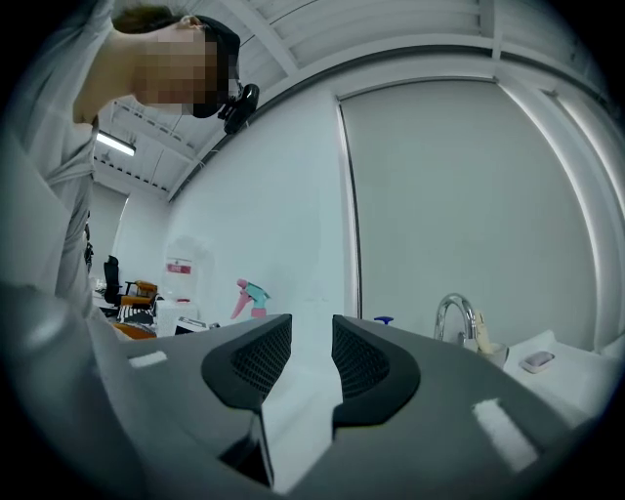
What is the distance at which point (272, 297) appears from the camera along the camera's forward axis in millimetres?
597

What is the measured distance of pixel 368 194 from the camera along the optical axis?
26.07 inches

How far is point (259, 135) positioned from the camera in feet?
3.621

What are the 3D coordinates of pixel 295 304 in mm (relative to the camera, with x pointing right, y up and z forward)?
(-70, -223, 543)

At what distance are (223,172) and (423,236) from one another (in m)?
1.686

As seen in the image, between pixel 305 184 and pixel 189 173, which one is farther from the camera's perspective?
pixel 189 173

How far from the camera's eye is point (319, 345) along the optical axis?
465 mm

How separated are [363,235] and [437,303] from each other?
1.307 ft

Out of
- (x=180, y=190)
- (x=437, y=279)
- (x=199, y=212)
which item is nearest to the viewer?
(x=437, y=279)

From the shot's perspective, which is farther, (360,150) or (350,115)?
(350,115)

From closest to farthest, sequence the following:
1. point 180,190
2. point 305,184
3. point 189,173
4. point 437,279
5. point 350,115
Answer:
point 437,279 → point 305,184 → point 350,115 → point 189,173 → point 180,190

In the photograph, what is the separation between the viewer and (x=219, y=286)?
797 millimetres

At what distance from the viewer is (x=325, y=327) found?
18.51 inches

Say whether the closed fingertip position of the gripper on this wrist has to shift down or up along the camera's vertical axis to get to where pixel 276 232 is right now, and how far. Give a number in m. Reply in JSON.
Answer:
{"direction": "up", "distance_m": 0.116}

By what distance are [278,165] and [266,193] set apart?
199 mm

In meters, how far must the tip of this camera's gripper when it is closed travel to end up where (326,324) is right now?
0.426

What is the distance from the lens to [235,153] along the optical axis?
1232 millimetres

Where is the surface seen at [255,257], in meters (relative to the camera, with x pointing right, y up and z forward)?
(-0.288, -0.054, 0.699)

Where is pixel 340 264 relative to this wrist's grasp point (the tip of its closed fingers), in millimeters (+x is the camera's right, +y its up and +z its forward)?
(98, -8, 389)

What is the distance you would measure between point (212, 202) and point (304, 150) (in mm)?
973

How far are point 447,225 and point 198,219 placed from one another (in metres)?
1.867

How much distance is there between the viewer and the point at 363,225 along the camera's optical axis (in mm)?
637

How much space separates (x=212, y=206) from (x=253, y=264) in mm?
864

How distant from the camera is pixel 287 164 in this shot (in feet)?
2.542

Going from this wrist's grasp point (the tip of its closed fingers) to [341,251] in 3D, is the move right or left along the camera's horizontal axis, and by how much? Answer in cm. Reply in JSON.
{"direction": "right", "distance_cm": 10.3}

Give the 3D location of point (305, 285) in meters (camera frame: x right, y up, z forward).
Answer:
(-0.032, -0.148, 0.543)

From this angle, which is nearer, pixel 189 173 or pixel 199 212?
pixel 199 212
